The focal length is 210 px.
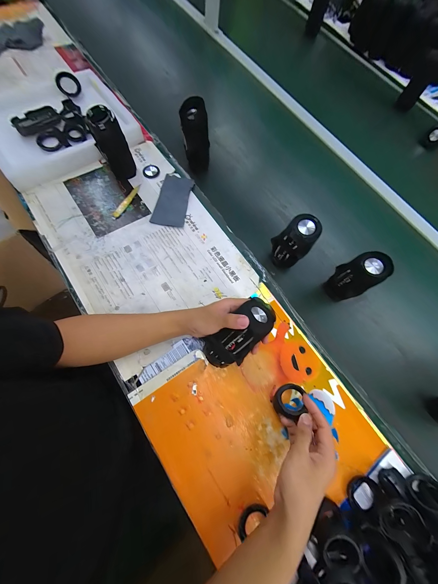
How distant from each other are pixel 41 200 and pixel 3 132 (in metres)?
0.229

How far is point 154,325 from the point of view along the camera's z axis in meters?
0.390

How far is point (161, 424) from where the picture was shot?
393 mm

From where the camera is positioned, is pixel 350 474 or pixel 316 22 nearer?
pixel 350 474

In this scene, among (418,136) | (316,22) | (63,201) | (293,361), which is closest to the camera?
(293,361)

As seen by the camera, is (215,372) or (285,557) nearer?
(285,557)

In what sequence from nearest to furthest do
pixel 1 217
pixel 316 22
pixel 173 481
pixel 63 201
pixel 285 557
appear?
pixel 285 557 < pixel 173 481 < pixel 63 201 < pixel 1 217 < pixel 316 22

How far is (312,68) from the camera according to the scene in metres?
1.015

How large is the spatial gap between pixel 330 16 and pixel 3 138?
1549 millimetres

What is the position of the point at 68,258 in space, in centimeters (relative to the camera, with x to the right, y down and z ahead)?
(-34.8, -7.7, 48.7)

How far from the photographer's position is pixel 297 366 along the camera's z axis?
455 mm

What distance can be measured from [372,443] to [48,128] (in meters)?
1.076

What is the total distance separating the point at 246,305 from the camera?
36.3 centimetres

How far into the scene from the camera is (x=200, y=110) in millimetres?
483

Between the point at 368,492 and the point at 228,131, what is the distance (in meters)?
1.025

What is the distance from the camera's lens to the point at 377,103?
901 mm

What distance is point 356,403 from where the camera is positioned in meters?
0.443

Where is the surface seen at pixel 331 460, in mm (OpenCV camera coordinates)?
(169, 254, 318)

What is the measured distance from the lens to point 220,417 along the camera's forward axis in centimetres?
40.8

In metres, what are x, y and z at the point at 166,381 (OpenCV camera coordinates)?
(-0.104, 0.177, 0.418)

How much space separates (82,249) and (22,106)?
488mm

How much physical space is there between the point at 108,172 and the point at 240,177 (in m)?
0.377

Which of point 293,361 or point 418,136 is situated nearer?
point 293,361
